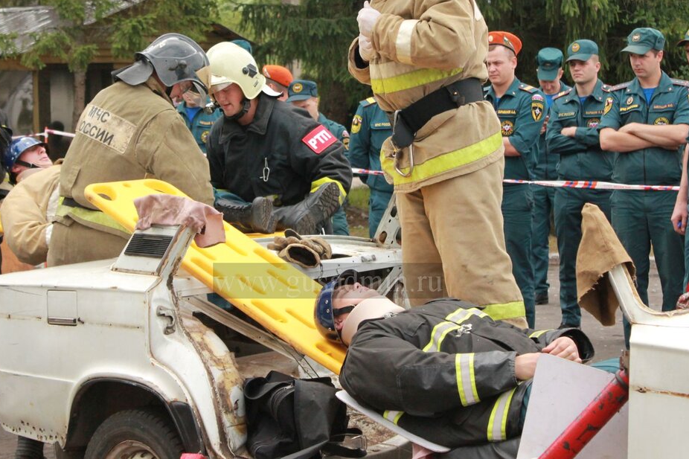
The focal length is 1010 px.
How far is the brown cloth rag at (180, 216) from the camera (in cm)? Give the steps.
Endpoints: (134, 205), (225, 231)
Actual size ~ 33.4 cm
Apparent size = sqrt((225 - 134)**2 + (231 - 205)**2) = 95 px
Distance = focal length * actual size / apparent size = 1010 * 33.4 / 95 = 355.1 cm
